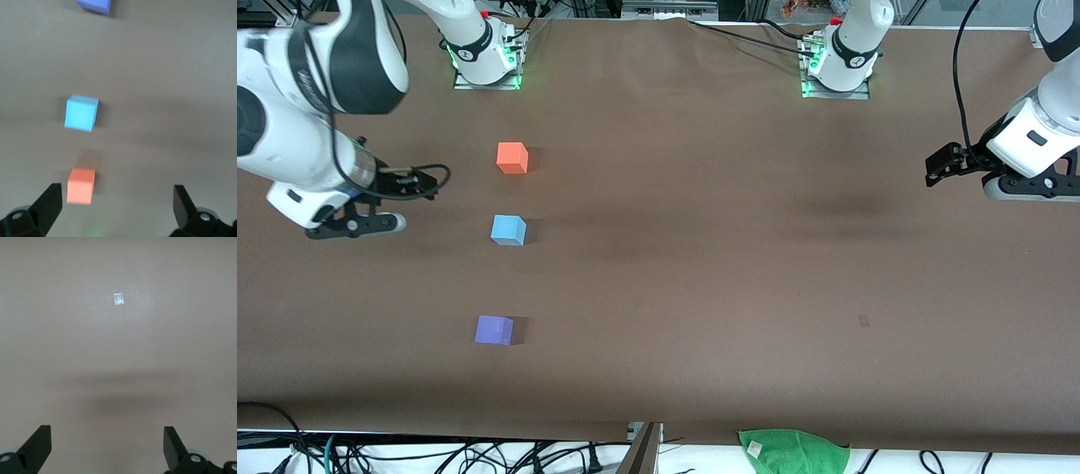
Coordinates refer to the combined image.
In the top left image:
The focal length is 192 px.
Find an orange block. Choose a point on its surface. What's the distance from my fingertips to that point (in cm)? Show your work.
Where the fingertips would meet: pixel (119, 188), depth ~ 16.4 cm
Orange block: pixel (81, 185), depth ~ 47.9 cm
Ahead = object depth - fingertip depth = 47.9 - 16.4 = 31.5 cm
Right of the fingertips ~ -11.7 cm
Down from the fingertips ~ 10.8 cm
Straight-line distance = sqrt(ahead**2 + right**2 + down**2) = sqrt(31.5**2 + (-11.7)**2 + 10.8**2) = 35.3 cm
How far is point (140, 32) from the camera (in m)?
0.424
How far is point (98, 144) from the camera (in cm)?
50.7
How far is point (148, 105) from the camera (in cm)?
48.1
